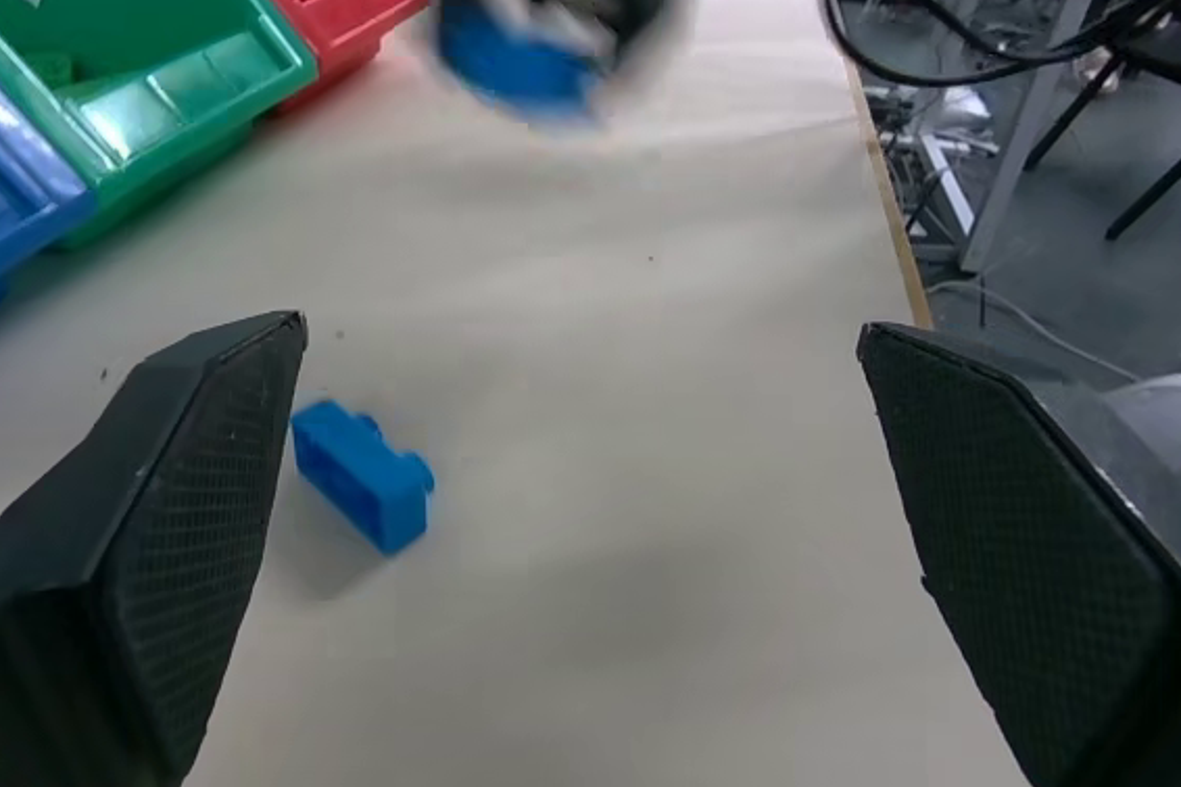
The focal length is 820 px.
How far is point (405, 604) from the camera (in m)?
0.14
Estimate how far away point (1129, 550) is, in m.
0.06
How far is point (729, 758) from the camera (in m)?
0.12
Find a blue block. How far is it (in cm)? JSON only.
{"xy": [382, 487], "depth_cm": 15.1}
